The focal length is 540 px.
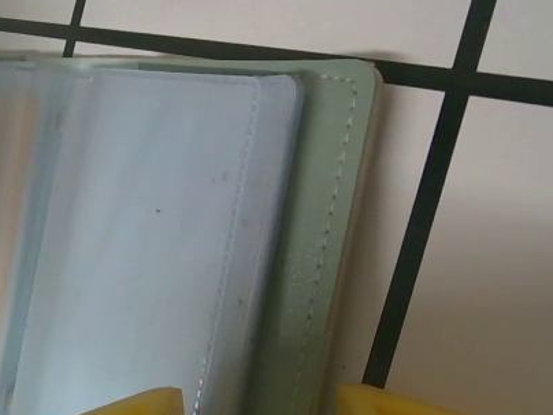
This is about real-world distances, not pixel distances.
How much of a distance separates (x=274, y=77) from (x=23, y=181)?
70 mm

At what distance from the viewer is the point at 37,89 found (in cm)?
12.9

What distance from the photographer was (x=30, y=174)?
12.7 cm

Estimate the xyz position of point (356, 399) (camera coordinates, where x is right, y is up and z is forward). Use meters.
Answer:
(0.012, -0.029, 0.083)

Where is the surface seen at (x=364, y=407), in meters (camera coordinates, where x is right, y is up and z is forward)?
(0.013, -0.029, 0.080)

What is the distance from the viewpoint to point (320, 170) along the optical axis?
93mm

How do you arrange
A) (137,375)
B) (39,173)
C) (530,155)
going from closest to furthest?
1. (530,155)
2. (137,375)
3. (39,173)

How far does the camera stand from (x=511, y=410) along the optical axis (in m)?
0.08

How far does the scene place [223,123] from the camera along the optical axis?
0.10 metres

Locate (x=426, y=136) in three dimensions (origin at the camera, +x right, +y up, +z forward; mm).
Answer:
(25, 12, 93)

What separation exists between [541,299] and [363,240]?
2.9 cm

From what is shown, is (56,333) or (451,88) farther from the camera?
(56,333)

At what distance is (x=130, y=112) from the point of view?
11.4 centimetres

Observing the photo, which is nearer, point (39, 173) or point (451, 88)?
point (451, 88)

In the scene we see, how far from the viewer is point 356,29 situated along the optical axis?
0.329ft

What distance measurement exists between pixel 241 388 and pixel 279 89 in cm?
5.3

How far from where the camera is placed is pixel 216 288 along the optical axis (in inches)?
3.90

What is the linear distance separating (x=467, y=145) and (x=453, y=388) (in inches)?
1.53

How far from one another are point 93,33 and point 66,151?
3.3 centimetres

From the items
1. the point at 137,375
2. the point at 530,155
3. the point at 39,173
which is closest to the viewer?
the point at 530,155

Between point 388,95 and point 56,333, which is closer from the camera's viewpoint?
point 388,95

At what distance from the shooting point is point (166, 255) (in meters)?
0.11

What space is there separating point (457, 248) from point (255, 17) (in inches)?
2.41
